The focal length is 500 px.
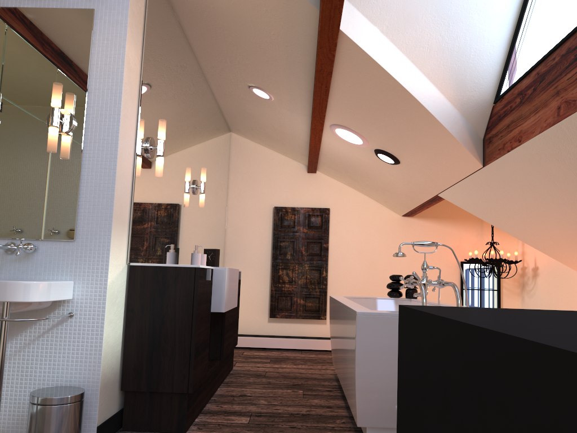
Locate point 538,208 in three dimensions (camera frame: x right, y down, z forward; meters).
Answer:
(1.48, -0.16, 2.95)

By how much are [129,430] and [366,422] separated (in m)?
1.20

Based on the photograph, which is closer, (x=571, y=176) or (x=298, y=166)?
(x=571, y=176)

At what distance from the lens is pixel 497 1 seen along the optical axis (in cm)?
274

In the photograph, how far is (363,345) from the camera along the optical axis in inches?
91.7

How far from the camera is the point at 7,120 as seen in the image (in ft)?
7.92

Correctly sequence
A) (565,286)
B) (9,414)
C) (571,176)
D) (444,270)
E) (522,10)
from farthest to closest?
(444,270), (565,286), (522,10), (571,176), (9,414)

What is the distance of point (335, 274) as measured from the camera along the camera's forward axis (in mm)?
5763

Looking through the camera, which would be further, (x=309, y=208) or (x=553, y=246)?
(x=309, y=208)

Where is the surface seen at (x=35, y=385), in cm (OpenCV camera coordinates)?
(-117, 69, 231)

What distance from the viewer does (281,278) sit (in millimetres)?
5702

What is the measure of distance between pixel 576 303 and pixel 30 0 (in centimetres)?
474

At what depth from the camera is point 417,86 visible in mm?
2896

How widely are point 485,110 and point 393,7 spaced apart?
3.03 feet

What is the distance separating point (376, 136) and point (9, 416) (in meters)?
2.93

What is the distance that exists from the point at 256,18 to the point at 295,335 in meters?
3.71

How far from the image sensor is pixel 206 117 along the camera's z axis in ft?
14.6

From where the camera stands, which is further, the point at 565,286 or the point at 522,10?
the point at 565,286

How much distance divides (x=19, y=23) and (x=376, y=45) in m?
1.83

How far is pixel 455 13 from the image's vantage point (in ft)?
9.03

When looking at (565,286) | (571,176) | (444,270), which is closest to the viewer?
(571,176)

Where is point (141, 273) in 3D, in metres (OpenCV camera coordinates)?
(-0.76, 0.19, 2.58)

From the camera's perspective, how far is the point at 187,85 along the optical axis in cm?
371
